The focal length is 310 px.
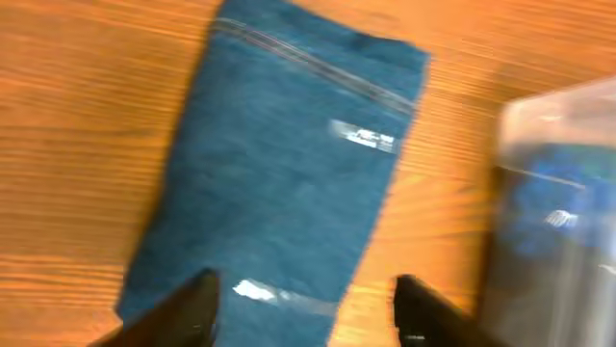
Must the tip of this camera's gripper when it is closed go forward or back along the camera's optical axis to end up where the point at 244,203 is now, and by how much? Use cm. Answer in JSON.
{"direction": "forward", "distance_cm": 16.9}

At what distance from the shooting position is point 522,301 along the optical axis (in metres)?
0.303

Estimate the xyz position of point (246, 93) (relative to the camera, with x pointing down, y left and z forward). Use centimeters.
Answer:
(-7.1, 5.4, 27.4)

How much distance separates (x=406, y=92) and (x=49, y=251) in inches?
14.34

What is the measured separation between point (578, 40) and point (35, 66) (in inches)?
21.84

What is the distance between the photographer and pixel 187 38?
0.901 feet

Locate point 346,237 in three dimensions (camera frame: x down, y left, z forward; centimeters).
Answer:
(6.2, -3.7, 30.9)

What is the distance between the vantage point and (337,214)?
11.74 inches

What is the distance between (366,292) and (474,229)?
14.6cm

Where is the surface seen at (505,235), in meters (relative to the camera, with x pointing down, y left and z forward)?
(0.067, -0.217, 0.341)

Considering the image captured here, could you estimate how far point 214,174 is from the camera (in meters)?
0.264

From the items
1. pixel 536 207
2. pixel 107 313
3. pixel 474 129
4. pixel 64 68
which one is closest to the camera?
pixel 64 68

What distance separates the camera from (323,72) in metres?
0.291

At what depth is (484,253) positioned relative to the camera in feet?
1.213

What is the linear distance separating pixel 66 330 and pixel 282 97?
28.5 cm

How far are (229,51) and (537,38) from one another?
341mm

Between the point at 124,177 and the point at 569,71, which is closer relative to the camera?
the point at 124,177

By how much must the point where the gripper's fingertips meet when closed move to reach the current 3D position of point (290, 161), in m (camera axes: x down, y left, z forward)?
(-0.045, 0.015, 0.179)

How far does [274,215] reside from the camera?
10.57 inches

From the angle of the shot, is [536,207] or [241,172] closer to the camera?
[241,172]

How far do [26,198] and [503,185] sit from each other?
0.472 m

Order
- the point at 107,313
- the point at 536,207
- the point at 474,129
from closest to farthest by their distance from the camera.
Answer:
the point at 107,313, the point at 536,207, the point at 474,129

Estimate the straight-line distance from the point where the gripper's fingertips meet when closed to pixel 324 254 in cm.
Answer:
20.0

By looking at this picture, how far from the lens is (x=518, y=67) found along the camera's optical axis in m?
0.350

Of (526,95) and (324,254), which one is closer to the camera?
(324,254)

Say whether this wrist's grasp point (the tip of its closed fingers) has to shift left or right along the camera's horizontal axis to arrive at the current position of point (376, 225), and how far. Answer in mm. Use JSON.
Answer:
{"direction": "right", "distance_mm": 73}

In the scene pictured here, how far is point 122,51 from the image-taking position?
0.265 metres
